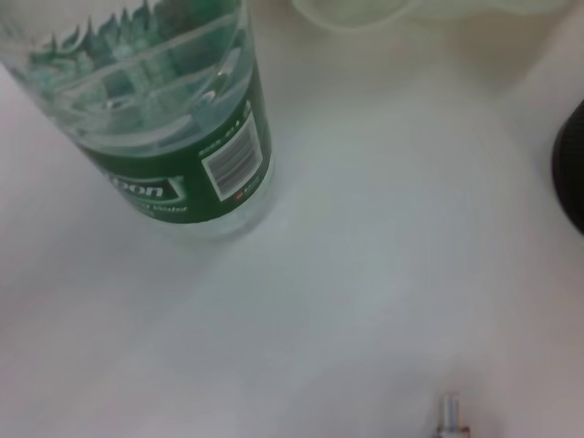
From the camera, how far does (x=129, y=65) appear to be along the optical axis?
4.55 inches

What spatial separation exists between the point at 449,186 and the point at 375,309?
0.059 metres

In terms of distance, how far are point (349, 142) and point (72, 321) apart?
12.9cm

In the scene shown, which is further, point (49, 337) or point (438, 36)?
point (438, 36)

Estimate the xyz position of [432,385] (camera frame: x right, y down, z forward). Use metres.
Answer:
(0.048, 0.058, 0.196)

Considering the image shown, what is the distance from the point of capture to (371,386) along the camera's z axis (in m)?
0.197

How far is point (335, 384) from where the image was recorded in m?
0.197

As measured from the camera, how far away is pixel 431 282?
0.686 feet

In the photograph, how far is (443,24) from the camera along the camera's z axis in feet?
0.820

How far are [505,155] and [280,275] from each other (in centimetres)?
10.4

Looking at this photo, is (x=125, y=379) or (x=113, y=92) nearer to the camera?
(x=113, y=92)

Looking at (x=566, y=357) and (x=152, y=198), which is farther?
(x=566, y=357)

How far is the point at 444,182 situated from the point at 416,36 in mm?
72

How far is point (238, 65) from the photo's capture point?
0.138 metres

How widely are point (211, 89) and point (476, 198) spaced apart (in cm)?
12.8

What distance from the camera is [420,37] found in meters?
0.248

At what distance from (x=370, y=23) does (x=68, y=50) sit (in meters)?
0.167

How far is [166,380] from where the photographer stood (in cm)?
19.9

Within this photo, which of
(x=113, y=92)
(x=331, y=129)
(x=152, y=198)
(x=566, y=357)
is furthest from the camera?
(x=331, y=129)

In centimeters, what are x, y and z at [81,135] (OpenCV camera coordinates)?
(-5.3, -2.1, 13.5)

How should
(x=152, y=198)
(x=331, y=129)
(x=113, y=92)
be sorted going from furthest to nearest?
(x=331, y=129), (x=152, y=198), (x=113, y=92)

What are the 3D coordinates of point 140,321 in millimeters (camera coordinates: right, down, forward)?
(-59, 38, 207)

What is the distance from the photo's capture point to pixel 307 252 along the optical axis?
21.5 centimetres
